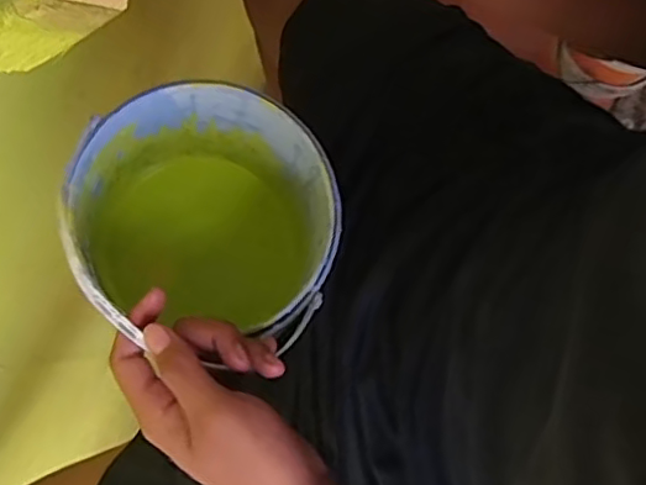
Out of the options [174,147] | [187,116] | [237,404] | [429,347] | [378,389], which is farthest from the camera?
[174,147]

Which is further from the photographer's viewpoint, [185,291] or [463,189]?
[185,291]

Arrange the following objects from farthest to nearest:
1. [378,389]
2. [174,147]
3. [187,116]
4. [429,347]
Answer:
[174,147], [187,116], [378,389], [429,347]

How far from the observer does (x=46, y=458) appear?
2.986ft

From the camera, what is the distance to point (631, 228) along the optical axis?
29.3 cm

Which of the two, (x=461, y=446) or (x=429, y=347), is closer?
(x=461, y=446)

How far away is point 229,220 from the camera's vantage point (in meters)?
0.63

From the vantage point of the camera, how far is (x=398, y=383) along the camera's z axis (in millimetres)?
449

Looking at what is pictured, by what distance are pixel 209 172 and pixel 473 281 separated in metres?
0.31

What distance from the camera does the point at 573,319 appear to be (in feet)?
1.01

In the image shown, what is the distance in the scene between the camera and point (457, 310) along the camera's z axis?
405 millimetres

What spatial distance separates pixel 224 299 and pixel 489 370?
1.069 feet

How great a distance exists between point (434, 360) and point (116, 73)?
22.90 inches

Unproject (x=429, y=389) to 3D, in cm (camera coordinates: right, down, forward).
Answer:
(6.0, 8.3, 41.5)

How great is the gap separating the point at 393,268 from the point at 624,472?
24.3cm

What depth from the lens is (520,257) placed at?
1.210ft

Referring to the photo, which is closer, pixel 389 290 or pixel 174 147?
pixel 389 290

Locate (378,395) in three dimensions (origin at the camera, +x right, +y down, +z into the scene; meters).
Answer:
(0.035, 0.098, 0.465)

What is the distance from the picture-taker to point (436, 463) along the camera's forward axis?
39.6 centimetres

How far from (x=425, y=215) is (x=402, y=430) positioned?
14.4 cm

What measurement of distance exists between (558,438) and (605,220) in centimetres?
9.4

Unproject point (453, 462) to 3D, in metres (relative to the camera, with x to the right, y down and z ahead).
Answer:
(0.066, 0.112, 0.378)

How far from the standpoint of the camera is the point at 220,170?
2.063 feet
